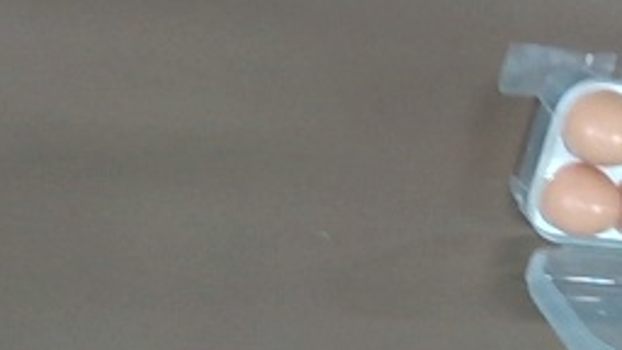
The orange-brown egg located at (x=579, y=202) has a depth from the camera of twenty-one inches.
